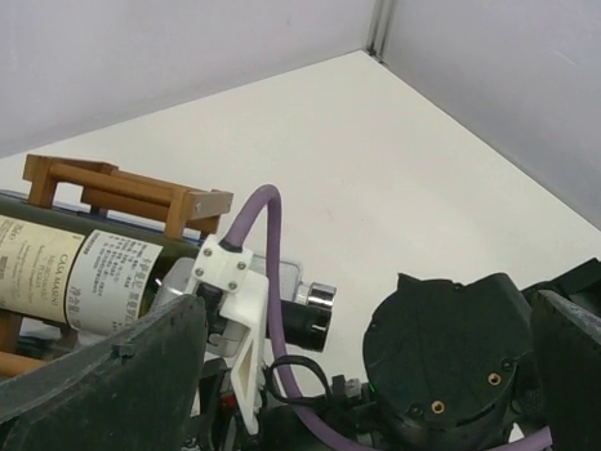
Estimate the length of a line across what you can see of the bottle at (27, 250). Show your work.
Physical size ≈ 6.6 cm
Endpoints: (13, 311), (38, 208)
Size in pixels = √((38 − 13)² + (311 − 208)²) = 106 px
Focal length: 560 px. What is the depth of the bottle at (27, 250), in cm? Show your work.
Depth = focal length × physical size ÷ size in pixels = 560 × 6.6 ÷ 106 = 34.9 cm
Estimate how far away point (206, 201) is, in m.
0.45
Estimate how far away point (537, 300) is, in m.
0.14
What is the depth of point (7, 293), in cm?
33.9
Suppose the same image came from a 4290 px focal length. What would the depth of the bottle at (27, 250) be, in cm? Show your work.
Depth = focal length × physical size ÷ size in pixels = 4290 × 6.6 ÷ 106 = 267.1 cm
